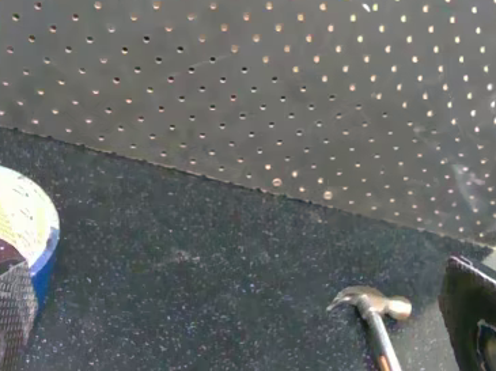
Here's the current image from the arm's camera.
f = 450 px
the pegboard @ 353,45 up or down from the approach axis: down
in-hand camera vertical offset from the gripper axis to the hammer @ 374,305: down 18 cm
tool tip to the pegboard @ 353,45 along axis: 26 cm
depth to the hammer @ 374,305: 31 cm
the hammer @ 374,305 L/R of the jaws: right
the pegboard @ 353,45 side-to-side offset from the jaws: right 8 cm
